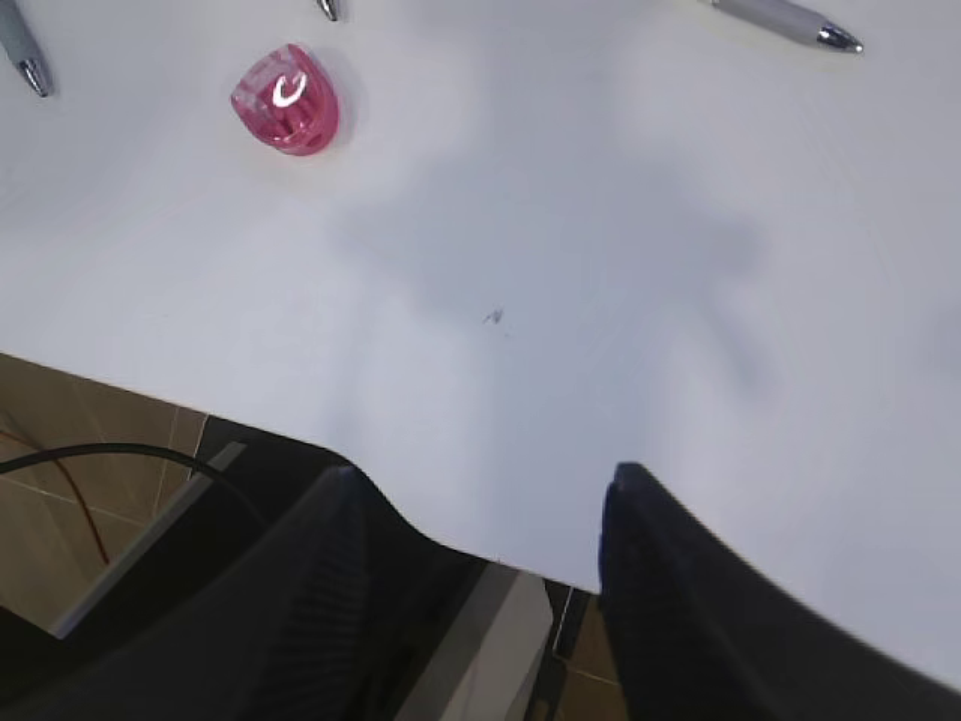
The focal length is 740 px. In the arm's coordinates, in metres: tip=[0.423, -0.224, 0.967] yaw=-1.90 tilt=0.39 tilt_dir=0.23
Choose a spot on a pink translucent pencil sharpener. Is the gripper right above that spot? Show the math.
Pink translucent pencil sharpener: at (286, 101)
Going straight down, the gripper lands at: (563, 351)
Gap right in the picture: about -0.111 m
Gap up in the picture: about 0.099 m
Picture right, in the arm's axes = (cos(yaw), sin(yaw)) = (cos(-1.90), sin(-1.90)) = (-0.323, -0.946)
Picture up, in the arm's axes = (-sin(yaw), cos(yaw)) = (0.946, -0.323)
Move = gap right * picture right + gap up * picture up = -0.111 * (-0.323, -0.946) + 0.099 * (0.946, -0.323) = (0.130, 0.073) m
New position = tip + move = (0.423, -0.224) + (0.130, 0.073) = (0.553, -0.151) m
Distance to move = sqrt(0.130^2 + 0.073^2) = 0.149 m
Lined up (within 0.02 m)? 0.149 >= 0.02, so no
